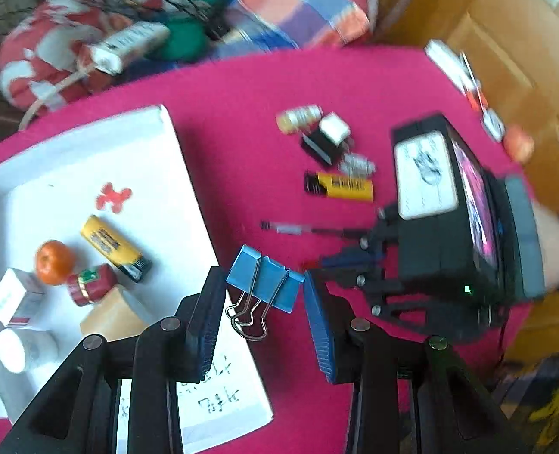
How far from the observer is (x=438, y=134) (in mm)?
108

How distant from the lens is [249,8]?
1.325ft

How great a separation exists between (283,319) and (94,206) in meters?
0.212

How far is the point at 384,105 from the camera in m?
0.355

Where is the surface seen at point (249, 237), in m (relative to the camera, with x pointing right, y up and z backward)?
(-0.028, -0.010, -0.246)

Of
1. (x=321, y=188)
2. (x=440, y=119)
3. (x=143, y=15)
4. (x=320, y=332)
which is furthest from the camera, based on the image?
(x=143, y=15)

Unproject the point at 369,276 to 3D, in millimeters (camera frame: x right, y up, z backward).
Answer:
(67, -37, -186)

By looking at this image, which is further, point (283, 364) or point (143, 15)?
point (143, 15)

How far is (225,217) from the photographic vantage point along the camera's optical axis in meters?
0.247

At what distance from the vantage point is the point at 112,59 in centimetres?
24.2

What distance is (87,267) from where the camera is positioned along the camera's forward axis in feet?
0.642

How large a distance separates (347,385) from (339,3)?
54.1 cm

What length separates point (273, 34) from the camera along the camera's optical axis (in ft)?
1.266

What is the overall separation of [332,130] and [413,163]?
0.628 feet

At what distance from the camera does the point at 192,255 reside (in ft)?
0.743

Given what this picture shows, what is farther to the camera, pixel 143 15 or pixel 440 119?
pixel 143 15

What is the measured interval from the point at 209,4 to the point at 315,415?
0.674m

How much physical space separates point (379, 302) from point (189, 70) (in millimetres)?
347

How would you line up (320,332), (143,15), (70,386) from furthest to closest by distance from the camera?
1. (143,15)
2. (320,332)
3. (70,386)

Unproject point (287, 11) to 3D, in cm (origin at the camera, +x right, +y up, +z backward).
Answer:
(2.2, 39.2, -36.8)

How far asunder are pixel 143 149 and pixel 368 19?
42.1 cm

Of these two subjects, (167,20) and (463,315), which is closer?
(463,315)

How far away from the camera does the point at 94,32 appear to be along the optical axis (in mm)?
254
